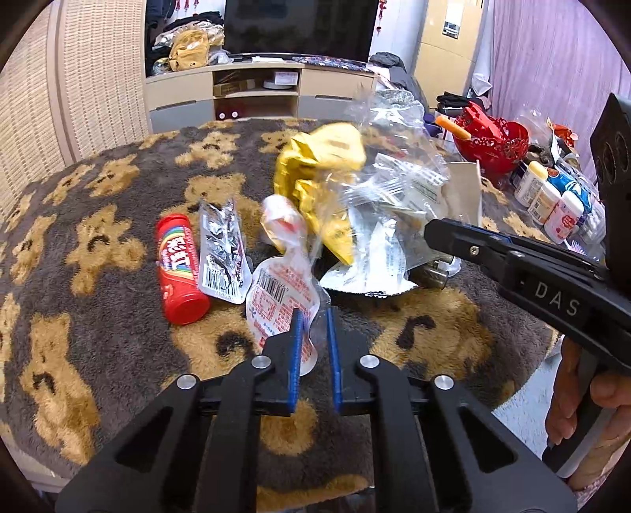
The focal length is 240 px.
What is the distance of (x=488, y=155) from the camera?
1.345 feet

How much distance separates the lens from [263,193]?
25.1 cm

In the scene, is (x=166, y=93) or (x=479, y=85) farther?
(x=479, y=85)

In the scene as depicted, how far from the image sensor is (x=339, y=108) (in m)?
1.325

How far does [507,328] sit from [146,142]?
0.592 m

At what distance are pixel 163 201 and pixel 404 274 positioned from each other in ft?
0.823

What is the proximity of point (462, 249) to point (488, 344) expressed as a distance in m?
0.111

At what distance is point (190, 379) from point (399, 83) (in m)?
1.948

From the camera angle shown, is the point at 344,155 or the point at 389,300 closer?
the point at 344,155

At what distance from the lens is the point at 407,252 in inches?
6.69

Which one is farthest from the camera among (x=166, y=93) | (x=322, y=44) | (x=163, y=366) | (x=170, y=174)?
(x=322, y=44)

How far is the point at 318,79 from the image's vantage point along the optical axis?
1159 mm

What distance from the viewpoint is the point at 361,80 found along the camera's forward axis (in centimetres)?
120.0

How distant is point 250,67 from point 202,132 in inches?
43.65

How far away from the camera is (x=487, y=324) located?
169 millimetres

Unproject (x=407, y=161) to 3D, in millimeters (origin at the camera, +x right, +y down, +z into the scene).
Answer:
(63, -64, 151)

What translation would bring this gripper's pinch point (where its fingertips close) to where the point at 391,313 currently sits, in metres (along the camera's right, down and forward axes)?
(0.056, 0.010, 0.040)

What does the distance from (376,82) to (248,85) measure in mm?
799

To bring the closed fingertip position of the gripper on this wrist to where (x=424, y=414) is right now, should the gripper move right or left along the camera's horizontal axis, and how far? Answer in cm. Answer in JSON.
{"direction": "right", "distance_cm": 3.5}

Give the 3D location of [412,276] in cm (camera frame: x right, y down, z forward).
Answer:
(8.1, 1.8, 19.4)

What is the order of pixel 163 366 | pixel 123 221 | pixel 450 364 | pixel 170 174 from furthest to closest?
pixel 170 174 → pixel 123 221 → pixel 450 364 → pixel 163 366

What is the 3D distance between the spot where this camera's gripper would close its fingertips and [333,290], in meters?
0.051

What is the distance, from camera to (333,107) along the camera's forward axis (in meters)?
1.311

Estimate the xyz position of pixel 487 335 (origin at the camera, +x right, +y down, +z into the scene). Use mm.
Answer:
(148, 70, 163)

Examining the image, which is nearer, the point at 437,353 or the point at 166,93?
the point at 437,353

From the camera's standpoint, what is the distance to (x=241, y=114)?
1289 mm

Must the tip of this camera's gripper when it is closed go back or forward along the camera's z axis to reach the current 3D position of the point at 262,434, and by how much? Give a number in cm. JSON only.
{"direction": "back", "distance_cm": 2.4}
